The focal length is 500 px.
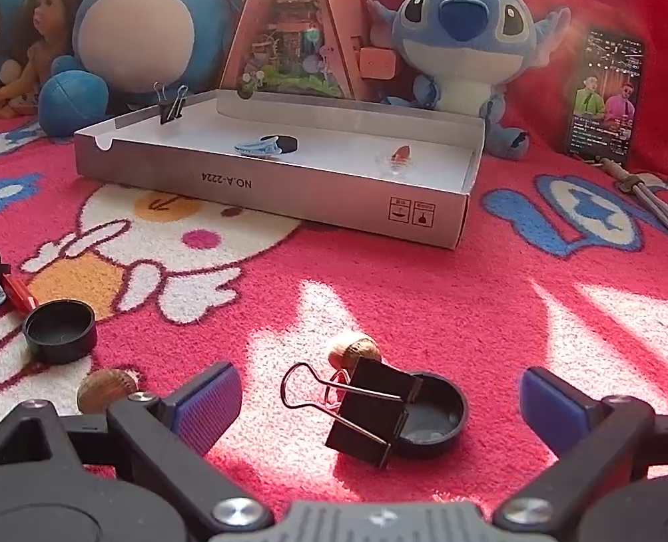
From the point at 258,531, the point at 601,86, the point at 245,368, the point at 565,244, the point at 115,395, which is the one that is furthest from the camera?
the point at 601,86

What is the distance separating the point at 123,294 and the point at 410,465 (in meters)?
0.154

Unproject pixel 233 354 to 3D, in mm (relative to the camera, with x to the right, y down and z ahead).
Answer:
(-41, 34, 199)

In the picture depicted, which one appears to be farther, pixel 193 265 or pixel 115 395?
pixel 193 265

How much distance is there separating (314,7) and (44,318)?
0.421 metres

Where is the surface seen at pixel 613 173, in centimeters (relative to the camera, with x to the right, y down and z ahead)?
(27.5, -9.6, 42.9)

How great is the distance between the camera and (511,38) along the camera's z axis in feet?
1.355

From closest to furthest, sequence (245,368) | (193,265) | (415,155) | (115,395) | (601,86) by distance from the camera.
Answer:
(115,395)
(245,368)
(193,265)
(415,155)
(601,86)

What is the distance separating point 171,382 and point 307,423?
0.182ft

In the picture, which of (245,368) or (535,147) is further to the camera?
(535,147)

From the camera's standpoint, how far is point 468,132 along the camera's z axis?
45.1 centimetres

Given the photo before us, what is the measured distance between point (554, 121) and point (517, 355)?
0.398 m

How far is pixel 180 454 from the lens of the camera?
72 mm

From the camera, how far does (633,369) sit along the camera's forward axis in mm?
186

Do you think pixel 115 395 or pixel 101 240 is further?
pixel 101 240

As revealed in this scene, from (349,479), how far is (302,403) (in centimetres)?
3.9

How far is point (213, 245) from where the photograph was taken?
0.271 m

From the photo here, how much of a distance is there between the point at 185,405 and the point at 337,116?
43.0cm

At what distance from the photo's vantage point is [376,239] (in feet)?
0.946

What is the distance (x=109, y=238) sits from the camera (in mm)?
271

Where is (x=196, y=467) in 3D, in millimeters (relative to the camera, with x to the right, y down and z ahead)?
(-21, 29, 69)

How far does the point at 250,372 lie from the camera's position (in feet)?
0.623

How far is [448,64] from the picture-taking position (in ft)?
1.441
